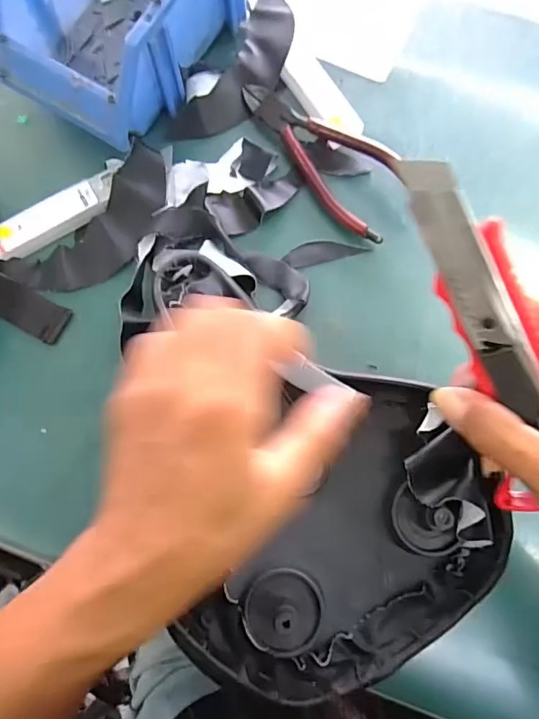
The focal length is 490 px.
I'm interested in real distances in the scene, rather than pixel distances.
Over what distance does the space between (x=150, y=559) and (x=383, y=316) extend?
0.716 feet

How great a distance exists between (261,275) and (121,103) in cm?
14.4

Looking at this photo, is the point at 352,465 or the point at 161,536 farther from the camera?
the point at 352,465

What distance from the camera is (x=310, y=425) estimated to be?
209 mm

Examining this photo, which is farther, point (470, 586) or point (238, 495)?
point (470, 586)

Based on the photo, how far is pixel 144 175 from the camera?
34.7cm

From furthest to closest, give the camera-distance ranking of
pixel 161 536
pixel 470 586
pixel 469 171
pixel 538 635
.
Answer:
pixel 469 171
pixel 538 635
pixel 470 586
pixel 161 536

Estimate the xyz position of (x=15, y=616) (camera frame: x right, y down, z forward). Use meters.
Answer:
(-0.101, 0.102, 0.192)

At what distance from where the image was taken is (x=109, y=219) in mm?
343

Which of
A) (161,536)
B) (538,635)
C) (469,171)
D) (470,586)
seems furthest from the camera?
(469,171)

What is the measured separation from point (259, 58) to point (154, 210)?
0.142 meters

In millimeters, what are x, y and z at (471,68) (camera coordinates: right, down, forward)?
(158, -228, 384)

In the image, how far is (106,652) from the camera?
0.178 m

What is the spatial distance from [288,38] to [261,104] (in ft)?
0.197

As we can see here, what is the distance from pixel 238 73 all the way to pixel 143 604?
1.170ft

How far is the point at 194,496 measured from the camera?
175 millimetres

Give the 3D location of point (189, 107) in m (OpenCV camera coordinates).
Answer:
(-0.060, -0.186, 0.363)

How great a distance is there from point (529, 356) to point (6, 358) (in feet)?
1.017

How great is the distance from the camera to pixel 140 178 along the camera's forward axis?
34.6 cm

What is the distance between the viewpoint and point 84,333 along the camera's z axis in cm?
33.0

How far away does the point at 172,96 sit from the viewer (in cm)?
35.4

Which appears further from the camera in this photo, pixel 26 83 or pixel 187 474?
pixel 26 83

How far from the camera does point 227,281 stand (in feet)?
0.960
